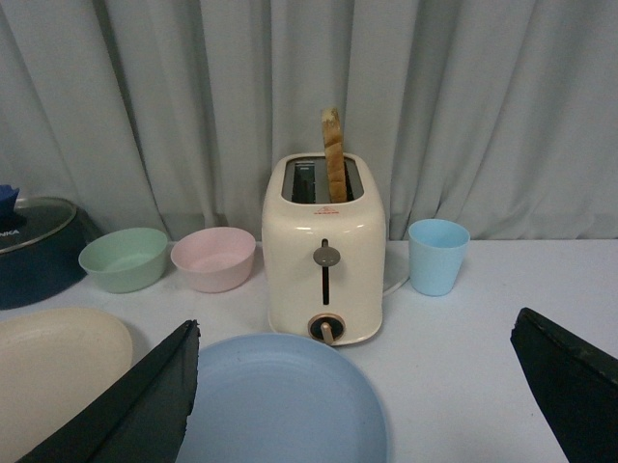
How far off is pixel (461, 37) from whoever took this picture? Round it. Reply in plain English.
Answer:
Pixel (461, 37) lies at roughly 0.44 metres from the camera.
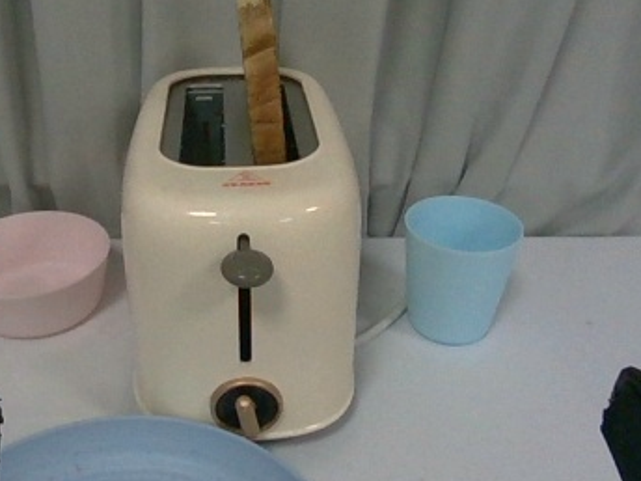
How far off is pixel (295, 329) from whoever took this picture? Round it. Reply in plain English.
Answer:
Pixel (295, 329) lies at roughly 0.39 metres from the camera.
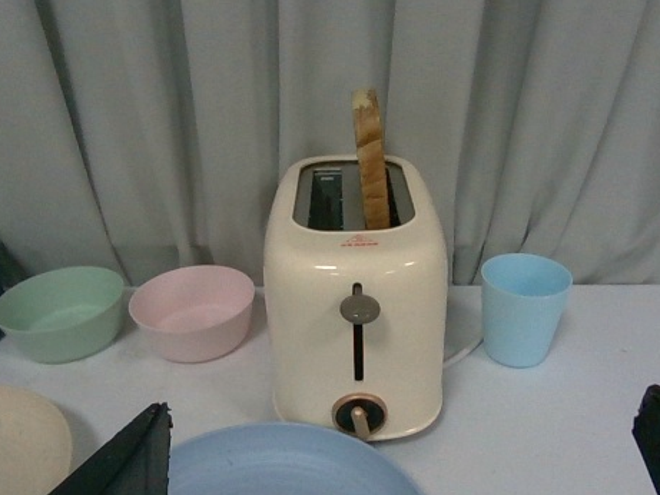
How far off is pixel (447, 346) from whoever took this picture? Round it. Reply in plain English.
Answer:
Pixel (447, 346) lies at roughly 0.53 metres from the camera.
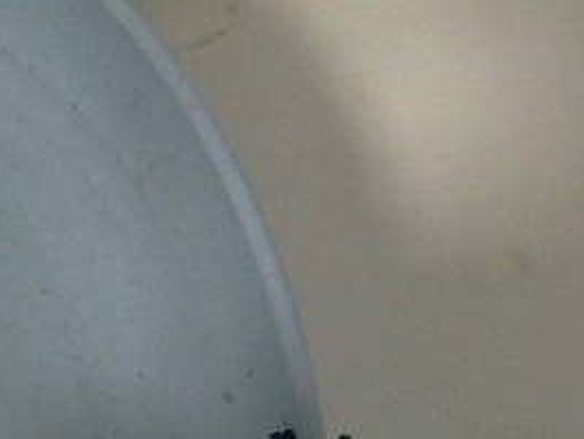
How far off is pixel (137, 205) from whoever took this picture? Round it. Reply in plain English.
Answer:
Pixel (137, 205) lies at roughly 0.12 metres from the camera.
